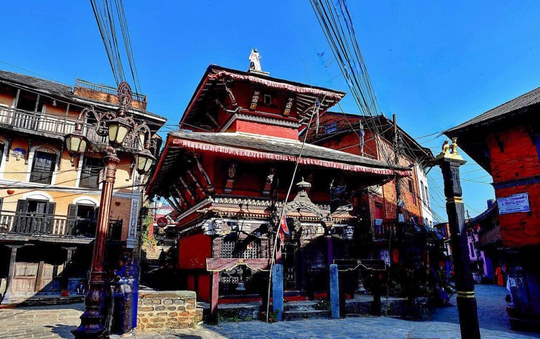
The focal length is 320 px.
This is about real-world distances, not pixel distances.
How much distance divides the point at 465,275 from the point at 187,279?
1094 centimetres

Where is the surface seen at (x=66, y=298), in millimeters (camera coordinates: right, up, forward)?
(-11709, -7427, 18703)

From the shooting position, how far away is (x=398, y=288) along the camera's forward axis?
15.3 meters

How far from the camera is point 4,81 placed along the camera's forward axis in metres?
20.0

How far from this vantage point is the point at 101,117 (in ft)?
22.1

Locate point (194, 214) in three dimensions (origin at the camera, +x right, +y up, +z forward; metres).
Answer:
(-2.94, -1.74, 12.70)

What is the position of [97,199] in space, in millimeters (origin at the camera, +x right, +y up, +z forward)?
(-11715, -2027, 22094)

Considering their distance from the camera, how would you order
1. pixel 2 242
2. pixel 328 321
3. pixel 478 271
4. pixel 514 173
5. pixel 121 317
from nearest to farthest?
1. pixel 121 317
2. pixel 328 321
3. pixel 514 173
4. pixel 2 242
5. pixel 478 271

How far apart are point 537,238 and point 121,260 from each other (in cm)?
1264

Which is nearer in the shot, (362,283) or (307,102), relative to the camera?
(307,102)

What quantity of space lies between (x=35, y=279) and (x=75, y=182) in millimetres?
6248

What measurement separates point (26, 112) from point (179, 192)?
45.8ft

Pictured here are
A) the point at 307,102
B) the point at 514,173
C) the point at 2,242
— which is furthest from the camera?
the point at 2,242

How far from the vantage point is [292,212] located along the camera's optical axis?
1163 cm

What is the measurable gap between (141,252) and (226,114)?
19.1 meters

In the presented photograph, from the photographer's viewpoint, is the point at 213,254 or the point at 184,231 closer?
the point at 213,254

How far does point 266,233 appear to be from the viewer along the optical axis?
11.1 meters

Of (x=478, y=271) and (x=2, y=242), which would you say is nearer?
(x=2, y=242)

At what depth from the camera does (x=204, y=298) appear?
11.0m

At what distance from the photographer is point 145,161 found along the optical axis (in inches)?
293

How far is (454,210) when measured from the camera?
5191 mm

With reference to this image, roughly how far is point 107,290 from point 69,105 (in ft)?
64.2

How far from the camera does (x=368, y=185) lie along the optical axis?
1299 cm
